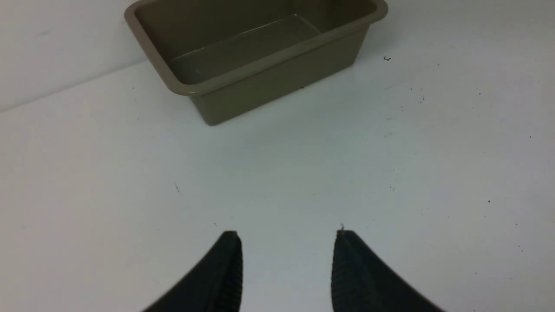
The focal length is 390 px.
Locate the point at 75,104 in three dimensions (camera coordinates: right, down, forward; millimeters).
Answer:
(-284, -79, 549)

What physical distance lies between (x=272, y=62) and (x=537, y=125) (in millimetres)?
342

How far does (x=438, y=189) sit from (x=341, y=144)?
12.2cm

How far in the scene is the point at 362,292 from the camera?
0.085 meters

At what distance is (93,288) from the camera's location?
376 mm

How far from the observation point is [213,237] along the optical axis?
40.6cm

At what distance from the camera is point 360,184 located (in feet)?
1.454

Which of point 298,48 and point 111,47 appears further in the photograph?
point 111,47

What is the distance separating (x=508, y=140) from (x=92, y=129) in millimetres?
525

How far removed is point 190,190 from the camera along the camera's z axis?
1.462 ft

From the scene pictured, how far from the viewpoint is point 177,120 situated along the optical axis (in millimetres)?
520

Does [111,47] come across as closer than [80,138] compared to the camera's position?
No

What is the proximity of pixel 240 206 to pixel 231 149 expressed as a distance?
0.086 metres

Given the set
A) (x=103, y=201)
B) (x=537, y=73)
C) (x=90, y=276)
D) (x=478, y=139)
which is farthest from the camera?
(x=537, y=73)

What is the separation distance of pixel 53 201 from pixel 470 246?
448 millimetres

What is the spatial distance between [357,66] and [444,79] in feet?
0.401

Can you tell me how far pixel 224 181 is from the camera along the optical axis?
0.453 meters

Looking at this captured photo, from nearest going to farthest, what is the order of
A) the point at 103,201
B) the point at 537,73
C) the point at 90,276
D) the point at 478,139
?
the point at 90,276, the point at 103,201, the point at 478,139, the point at 537,73

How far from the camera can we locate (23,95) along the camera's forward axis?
548 mm

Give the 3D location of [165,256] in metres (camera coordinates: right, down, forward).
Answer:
(-0.115, 0.096, 0.395)

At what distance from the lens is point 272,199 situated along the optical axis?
43.5 centimetres

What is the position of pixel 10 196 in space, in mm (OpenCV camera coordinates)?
(-309, 40, 450)
